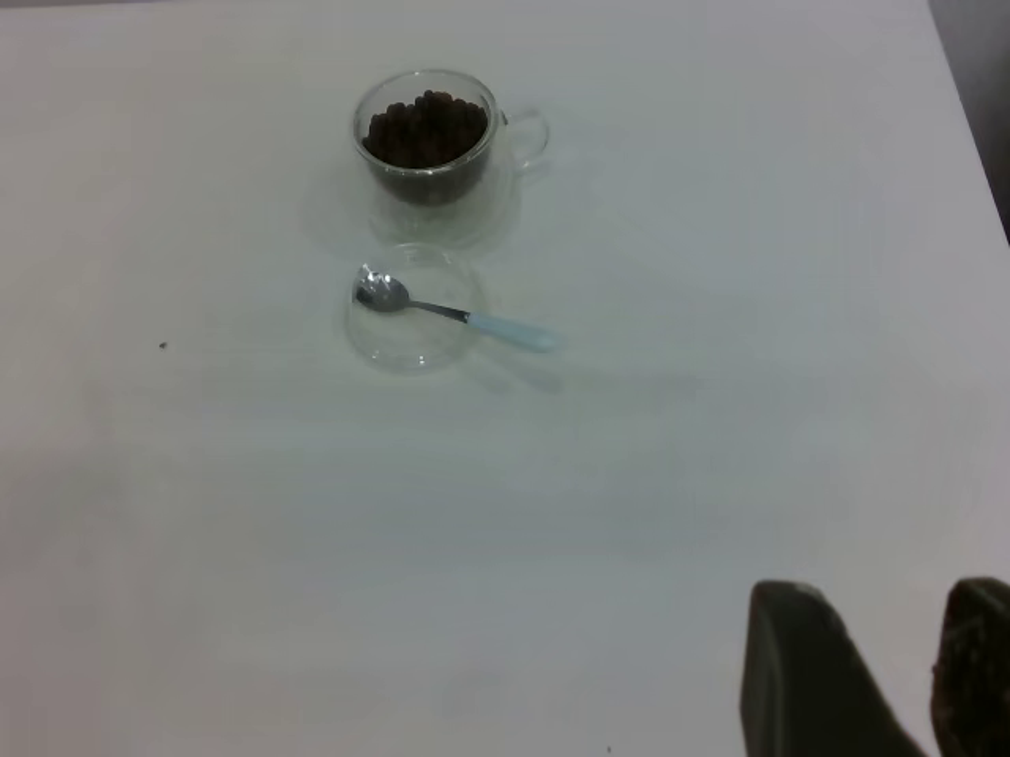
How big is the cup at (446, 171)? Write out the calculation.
True size ≈ 10.2 cm
Edges: (439, 241), (456, 74)
Size in the image = √((456 − 439)² + (241 − 74)²) = 168 px
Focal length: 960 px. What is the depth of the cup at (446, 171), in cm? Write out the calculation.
Depth = focal length × true size / size in the image = 960 × 10.2 / 168 = 58.3 cm
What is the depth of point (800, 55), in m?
0.673
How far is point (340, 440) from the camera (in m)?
0.537
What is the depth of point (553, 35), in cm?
70.1
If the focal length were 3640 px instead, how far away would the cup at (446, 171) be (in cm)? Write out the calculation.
Depth = focal length × true size / size in the image = 3640 × 10.2 / 168 = 221.0 cm
